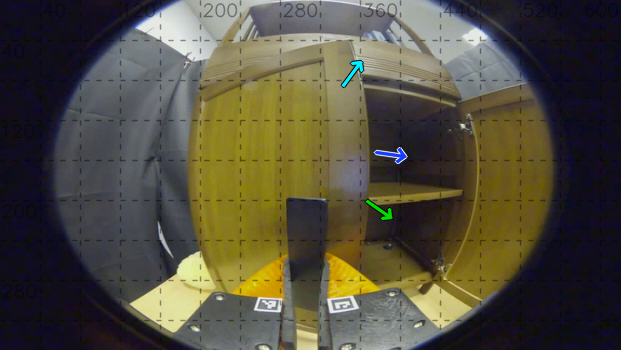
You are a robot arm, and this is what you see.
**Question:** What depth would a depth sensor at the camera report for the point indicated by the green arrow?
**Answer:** 612 mm.

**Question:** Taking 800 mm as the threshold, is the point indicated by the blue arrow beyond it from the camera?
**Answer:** No.

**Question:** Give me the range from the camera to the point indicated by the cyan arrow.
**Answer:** 242 mm.

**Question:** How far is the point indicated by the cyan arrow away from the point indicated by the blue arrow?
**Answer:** 450 mm.

